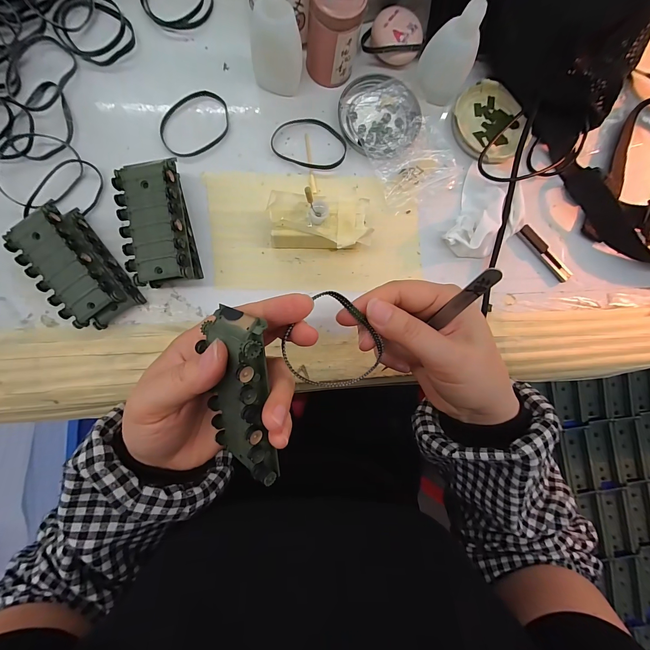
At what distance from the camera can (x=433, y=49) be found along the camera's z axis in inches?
10.43

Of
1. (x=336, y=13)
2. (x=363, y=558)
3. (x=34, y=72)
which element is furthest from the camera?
(x=363, y=558)

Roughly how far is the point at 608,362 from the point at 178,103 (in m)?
0.478

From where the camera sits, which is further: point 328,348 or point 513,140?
point 513,140

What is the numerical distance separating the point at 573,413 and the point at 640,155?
354 millimetres

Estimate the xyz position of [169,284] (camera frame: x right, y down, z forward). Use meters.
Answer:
(-0.137, -0.036, 0.269)

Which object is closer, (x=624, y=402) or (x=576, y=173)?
(x=576, y=173)

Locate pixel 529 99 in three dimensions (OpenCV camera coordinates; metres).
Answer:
(0.195, -0.215, 0.289)

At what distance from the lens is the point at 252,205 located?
28.0 cm

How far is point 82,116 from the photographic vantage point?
267 millimetres

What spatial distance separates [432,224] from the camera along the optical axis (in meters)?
0.297

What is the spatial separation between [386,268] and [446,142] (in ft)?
0.444

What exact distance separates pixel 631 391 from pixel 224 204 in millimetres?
653

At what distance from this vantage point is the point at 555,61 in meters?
0.268

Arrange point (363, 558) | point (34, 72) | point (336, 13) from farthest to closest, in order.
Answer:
1. point (363, 558)
2. point (34, 72)
3. point (336, 13)

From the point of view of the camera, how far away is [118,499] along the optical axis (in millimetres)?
179

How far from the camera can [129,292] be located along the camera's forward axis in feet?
0.835

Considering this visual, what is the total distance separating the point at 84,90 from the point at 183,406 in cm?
30.4

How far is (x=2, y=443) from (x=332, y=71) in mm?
736

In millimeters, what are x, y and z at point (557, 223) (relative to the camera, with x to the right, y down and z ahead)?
(238, -104, 311)

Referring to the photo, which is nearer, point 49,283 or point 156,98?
point 49,283

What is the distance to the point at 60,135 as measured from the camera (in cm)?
26.3

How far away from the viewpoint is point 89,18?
274 millimetres
